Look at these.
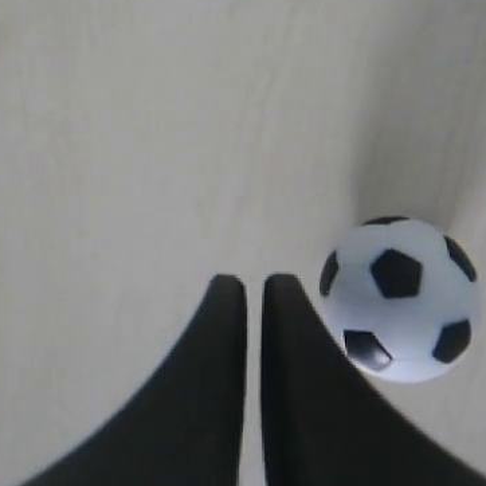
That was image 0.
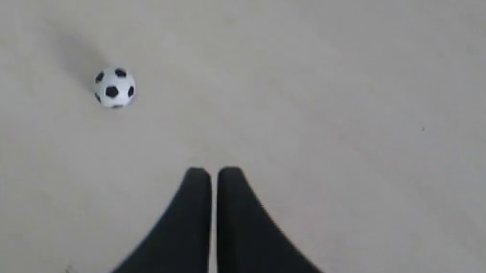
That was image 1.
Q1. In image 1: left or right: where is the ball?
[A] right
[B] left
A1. B

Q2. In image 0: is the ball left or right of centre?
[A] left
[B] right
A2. B

